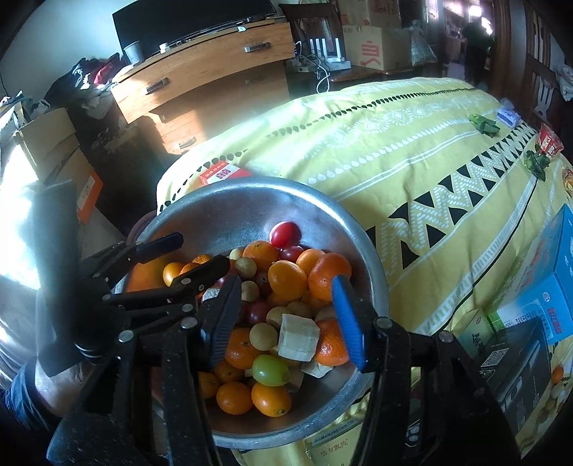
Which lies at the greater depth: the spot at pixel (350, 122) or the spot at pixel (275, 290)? The spot at pixel (350, 122).
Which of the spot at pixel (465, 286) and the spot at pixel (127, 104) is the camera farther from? The spot at pixel (127, 104).
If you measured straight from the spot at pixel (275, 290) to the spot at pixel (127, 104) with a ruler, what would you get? About 905 mm.
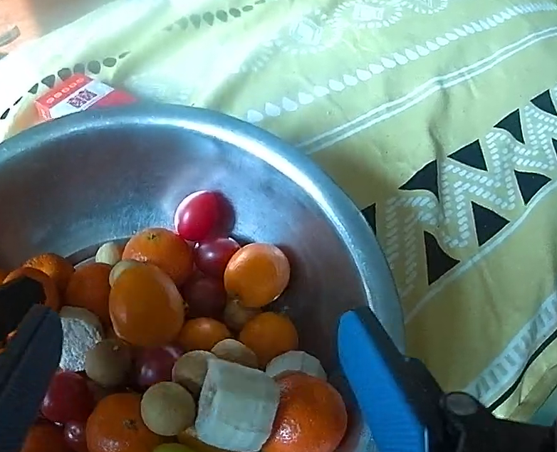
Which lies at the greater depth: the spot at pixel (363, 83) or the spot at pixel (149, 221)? The spot at pixel (363, 83).
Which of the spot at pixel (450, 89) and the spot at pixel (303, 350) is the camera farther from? The spot at pixel (450, 89).
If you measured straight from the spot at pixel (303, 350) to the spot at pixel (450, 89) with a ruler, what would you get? About 302 mm.
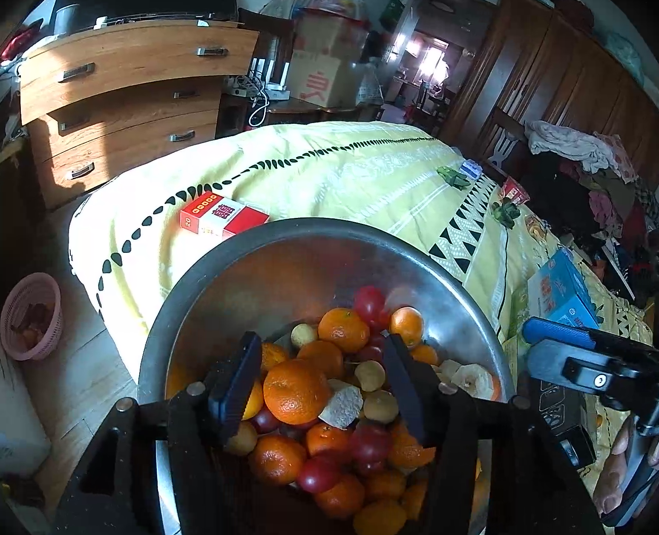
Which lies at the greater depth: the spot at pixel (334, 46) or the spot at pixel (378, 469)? The spot at pixel (334, 46).
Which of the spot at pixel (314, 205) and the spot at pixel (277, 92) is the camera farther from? The spot at pixel (277, 92).
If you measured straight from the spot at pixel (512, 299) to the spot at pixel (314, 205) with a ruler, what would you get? About 413 mm.
